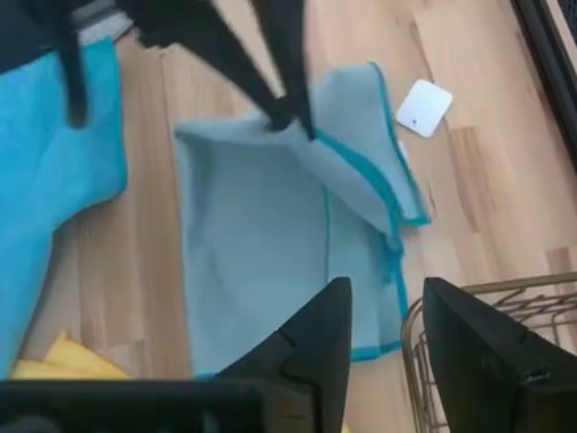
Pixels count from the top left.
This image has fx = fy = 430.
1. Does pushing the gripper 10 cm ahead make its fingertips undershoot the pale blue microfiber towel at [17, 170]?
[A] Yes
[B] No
A
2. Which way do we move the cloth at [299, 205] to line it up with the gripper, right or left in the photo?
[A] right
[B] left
A
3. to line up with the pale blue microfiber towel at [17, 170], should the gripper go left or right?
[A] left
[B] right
A
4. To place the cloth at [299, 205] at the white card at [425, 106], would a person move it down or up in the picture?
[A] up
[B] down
A
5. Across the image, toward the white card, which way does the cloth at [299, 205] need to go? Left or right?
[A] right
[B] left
A
